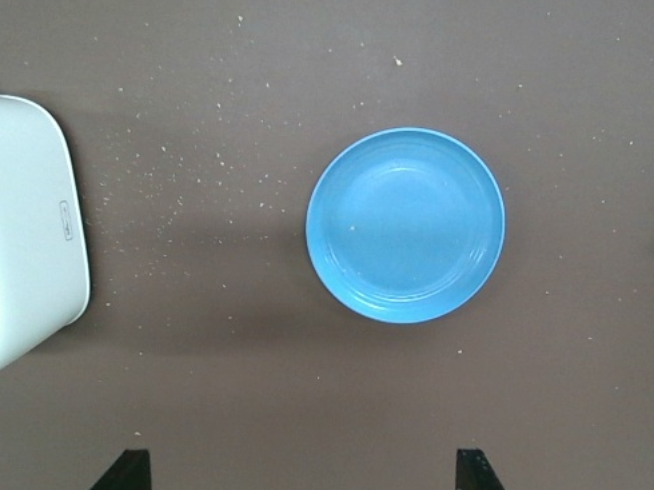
The white toaster would vanish from the frame earliest under a pan in which direction, right or left?
A) left
B) right
B
If a marble started at the white toaster and rolled straight toward the left edge of the photo, would it cross the photo's centre line?
A) no
B) yes
A
